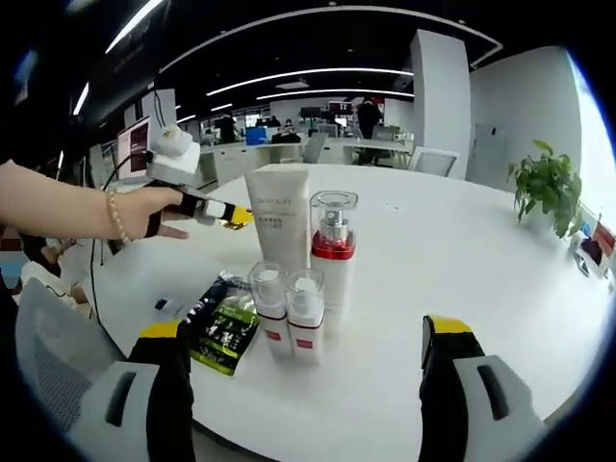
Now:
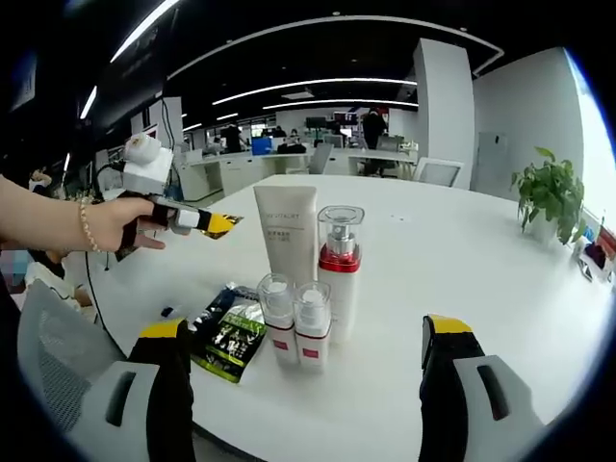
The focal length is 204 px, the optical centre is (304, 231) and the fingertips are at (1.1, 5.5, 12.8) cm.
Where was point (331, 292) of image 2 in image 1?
[324, 280]
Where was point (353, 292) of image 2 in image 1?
[347, 280]
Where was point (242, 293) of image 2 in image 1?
[235, 283]
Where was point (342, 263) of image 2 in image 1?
[335, 249]
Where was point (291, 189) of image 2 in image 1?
[282, 174]
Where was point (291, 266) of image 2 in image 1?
[283, 253]
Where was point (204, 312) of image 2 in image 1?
[197, 303]
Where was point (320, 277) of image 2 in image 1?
[312, 265]
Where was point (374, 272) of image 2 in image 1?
[369, 261]
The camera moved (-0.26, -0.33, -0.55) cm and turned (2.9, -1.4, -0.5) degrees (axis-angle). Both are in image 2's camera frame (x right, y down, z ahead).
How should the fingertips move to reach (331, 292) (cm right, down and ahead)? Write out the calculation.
Match in image 1: (324, 280)
Lens distortion: small
With the camera's turn undone = (324, 280) rotated by (-2.9, 1.4, 0.5) degrees = (329, 291)
Parallax in x = 329 - 331 = -2 px, too small to triangulate
Depth ≈ 18.6 cm
Right of the camera = (x - centre x) * depth / focal length = (331 - 304) * 18.6 / 204 = 2.5 cm
Down from the camera = (y - centre y) * depth / focal length = (292 - 231) * 18.6 / 204 = 5.6 cm
Offset = (right, down, depth) - fingertips = (2.5, 5.6, 18.6) - (1.1, 5.5, 12.8) = (1.4, 0.1, 5.8) cm
If I closed now, would that point be between the fingertips? no
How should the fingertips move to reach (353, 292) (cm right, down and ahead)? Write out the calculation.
Match in image 1: (347, 280)
Lens distortion: small
With the camera's turn undone = (347, 280) rotated by (-2.9, 1.4, 0.5) degrees = (352, 292)
Parallax in x = 352 - 353 = -1 px, too small to triangulate
Depth ≈ 18.7 cm
Right of the camera ≈ 4.7 cm
Down from the camera ≈ 5.8 cm
Offset = (right, down, depth) - fingertips = (4.7, 5.8, 18.7) - (1.1, 5.5, 12.8) = (3.6, 0.3, 5.9) cm
If I closed now, would that point be between the fingertips? no
